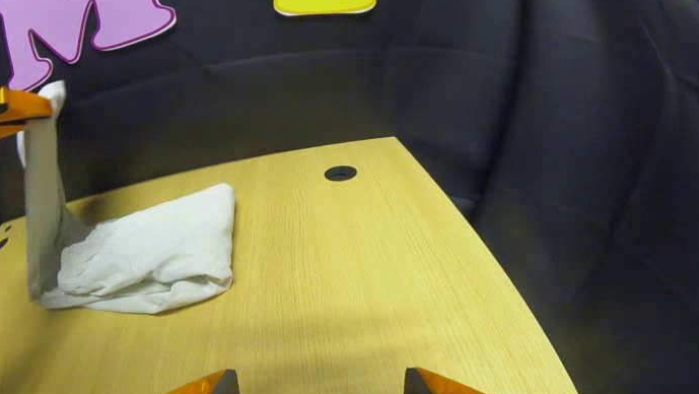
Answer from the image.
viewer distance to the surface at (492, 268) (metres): 0.326
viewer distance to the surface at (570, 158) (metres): 0.490
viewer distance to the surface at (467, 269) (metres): 0.331
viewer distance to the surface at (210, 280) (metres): 0.323
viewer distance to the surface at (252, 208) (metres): 0.487
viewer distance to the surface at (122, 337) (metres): 0.266
